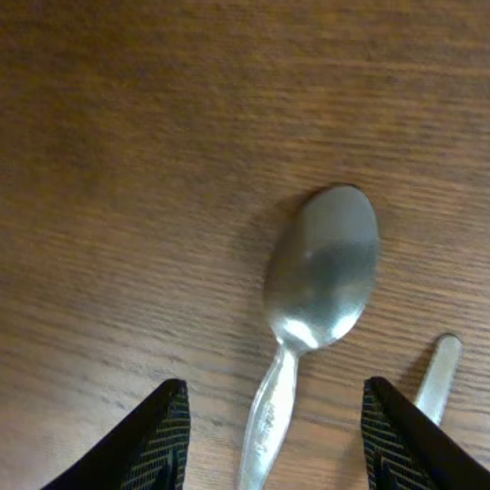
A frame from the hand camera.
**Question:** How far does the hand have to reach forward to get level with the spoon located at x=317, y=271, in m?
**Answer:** 0.035 m

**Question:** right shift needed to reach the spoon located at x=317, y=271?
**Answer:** Yes

